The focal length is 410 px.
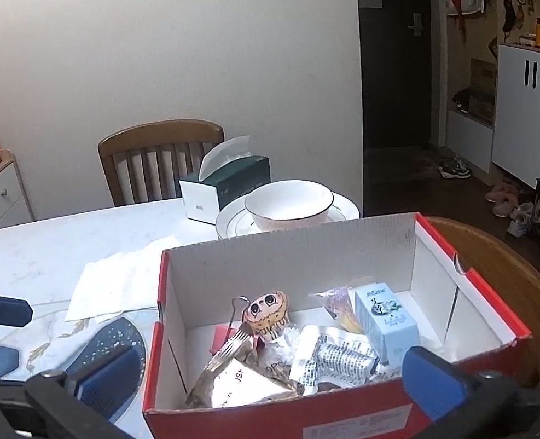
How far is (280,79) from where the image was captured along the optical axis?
1348 mm

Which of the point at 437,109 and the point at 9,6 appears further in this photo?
the point at 437,109

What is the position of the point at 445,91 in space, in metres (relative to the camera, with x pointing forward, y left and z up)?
(2.866, -1.356, 1.019)

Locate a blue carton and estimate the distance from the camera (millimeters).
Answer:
(385, 321), 314 millimeters

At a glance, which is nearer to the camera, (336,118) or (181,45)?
(181,45)

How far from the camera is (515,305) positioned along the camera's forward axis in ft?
1.475

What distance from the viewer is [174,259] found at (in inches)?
16.37

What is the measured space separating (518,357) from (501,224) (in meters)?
2.153

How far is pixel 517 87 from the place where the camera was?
79.11 inches

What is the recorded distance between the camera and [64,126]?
130.4 cm

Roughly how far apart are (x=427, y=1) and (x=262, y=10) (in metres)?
2.157

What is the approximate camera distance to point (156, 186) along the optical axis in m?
1.443

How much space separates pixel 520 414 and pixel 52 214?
1.643m

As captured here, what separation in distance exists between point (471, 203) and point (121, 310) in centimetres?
235.3

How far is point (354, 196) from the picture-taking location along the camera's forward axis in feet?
5.194

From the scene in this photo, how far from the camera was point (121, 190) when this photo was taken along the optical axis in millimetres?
1409

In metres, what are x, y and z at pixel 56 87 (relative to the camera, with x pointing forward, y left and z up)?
(1.240, 0.743, 0.477)

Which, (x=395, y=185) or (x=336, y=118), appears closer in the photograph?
(x=336, y=118)
